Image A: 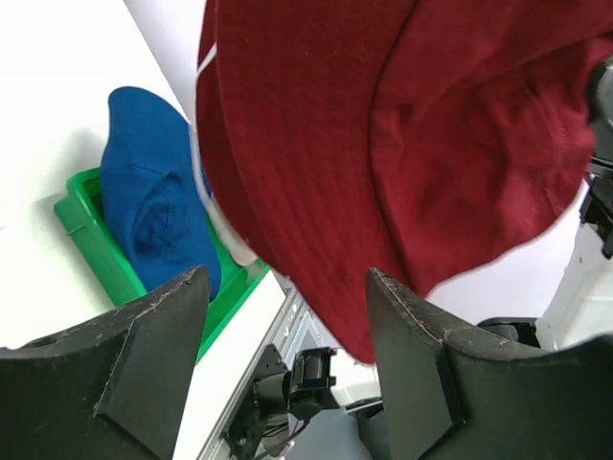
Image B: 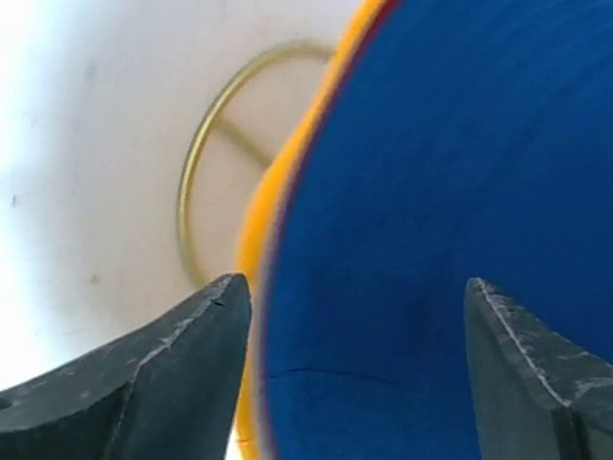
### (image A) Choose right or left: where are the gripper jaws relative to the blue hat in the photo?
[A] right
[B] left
A

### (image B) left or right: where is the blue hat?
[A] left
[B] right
B

